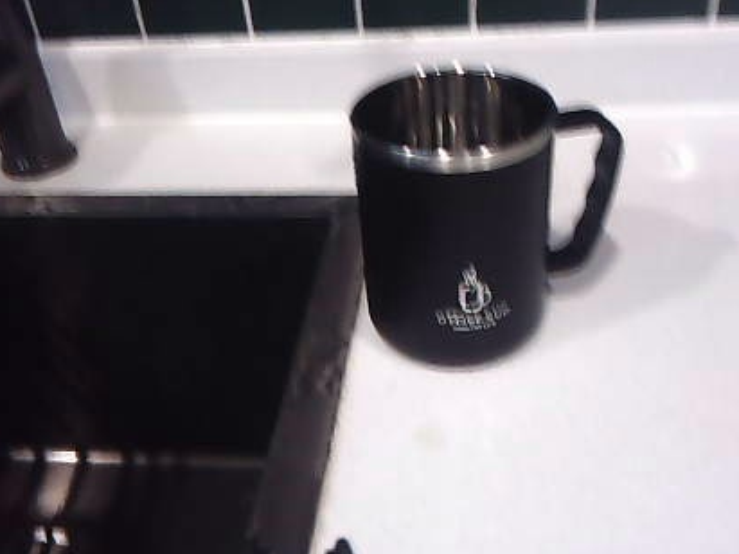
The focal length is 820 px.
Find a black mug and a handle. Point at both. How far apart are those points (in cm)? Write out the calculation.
Black mug: at (486, 259), depth ~ 32.8 cm
Handle: at (581, 119), depth ~ 34.4 cm
Difference in the image plane ~ 7.2 cm
Depth difference = 34.4 - 32.8 = 1.6 cm
Distance = sqrt(difference in the image plane**2 + depth difference**2) = sqrt(7.2**2 + 1.6**2) = 7.4 cm
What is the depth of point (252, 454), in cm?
58.5
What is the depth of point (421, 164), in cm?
30.6
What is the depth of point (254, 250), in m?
0.490
